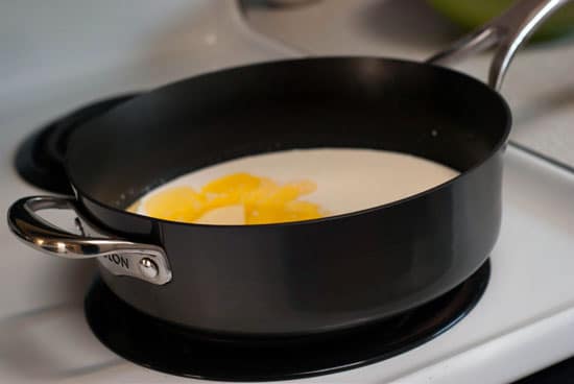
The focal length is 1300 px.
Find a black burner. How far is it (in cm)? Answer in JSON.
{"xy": [269, 352], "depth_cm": 79.9}
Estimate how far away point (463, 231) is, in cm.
77.4
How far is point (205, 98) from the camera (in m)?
0.99
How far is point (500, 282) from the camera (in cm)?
84.3
